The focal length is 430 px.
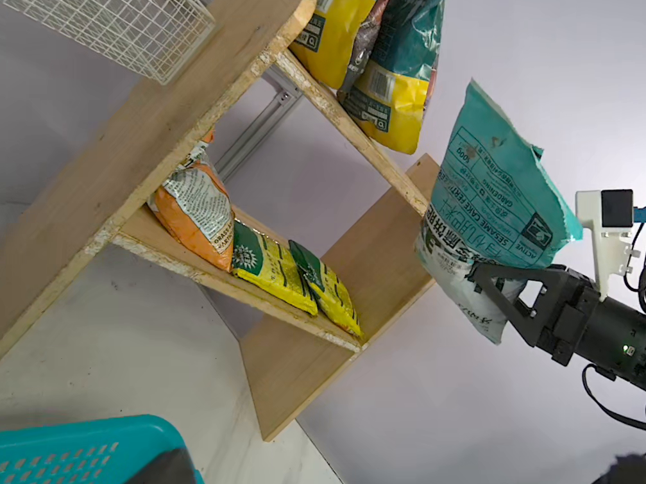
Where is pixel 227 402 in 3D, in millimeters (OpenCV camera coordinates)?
(-142, 237, 729)

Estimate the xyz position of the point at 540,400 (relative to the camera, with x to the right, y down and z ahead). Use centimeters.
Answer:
(38.4, 26.3, 71.2)

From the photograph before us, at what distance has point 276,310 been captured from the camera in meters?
0.56

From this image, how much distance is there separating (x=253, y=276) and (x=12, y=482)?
253 millimetres

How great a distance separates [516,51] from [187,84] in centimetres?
58.3

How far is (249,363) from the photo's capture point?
82.3cm

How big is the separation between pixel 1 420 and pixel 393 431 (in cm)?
57.6

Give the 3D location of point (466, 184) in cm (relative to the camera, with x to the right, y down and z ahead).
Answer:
(12.4, -4.7, 35.7)

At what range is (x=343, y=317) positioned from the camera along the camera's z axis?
0.64 metres

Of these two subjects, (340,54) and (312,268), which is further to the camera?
(312,268)

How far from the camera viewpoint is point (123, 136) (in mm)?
496

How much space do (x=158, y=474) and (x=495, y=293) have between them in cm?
34.3

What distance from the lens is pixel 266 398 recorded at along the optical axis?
2.489 feet

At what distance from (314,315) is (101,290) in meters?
0.33

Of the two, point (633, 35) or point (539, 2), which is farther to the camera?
point (539, 2)

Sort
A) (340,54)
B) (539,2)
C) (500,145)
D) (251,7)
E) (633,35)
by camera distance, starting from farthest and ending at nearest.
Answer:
(539,2) > (633,35) > (251,7) > (340,54) > (500,145)

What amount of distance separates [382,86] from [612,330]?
31.4cm

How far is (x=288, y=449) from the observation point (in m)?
0.75

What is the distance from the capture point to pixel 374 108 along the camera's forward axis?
470 mm

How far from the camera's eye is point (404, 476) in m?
0.81

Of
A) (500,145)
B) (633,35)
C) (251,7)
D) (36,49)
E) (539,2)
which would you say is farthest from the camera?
(539,2)

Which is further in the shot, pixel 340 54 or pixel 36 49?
pixel 36 49

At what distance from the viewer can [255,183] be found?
3.145 ft
